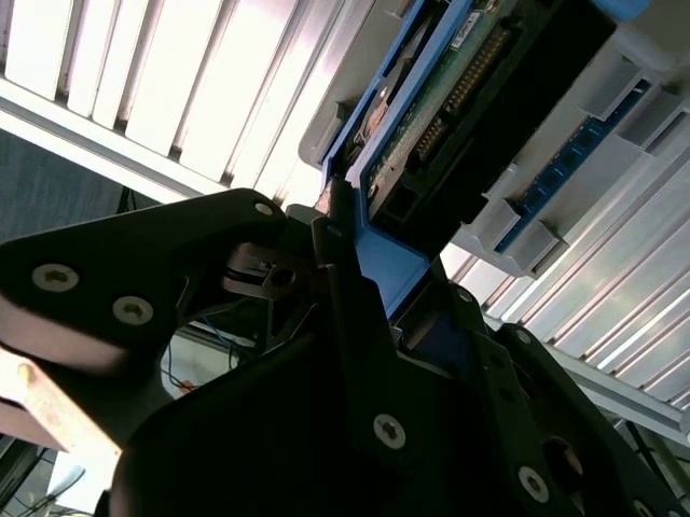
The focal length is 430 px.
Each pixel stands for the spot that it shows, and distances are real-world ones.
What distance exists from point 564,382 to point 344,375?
0.066 metres

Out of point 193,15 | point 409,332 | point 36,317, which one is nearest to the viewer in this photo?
point 36,317

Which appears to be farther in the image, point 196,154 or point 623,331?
point 623,331

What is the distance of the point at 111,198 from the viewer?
1.224 metres

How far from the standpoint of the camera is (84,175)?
1.191 meters

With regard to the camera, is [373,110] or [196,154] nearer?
[373,110]

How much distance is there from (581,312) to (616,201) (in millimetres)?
106

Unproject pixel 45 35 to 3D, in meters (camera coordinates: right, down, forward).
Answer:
(-0.187, -0.139, 0.265)

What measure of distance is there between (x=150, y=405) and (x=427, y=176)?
8.3cm

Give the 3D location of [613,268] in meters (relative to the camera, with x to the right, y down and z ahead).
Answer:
(0.221, 0.010, 0.346)

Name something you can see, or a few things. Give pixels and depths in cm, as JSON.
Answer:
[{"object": "holder", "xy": [652, 116], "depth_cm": 26.5}, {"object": "disk", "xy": [453, 87], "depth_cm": 10.6}]

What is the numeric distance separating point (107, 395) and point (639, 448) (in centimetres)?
186.8

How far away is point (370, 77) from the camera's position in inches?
10.64

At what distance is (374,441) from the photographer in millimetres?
62

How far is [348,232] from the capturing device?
0.119 metres

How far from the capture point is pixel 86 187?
3.969 feet

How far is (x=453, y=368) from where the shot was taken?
98mm

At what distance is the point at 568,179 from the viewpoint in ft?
0.986
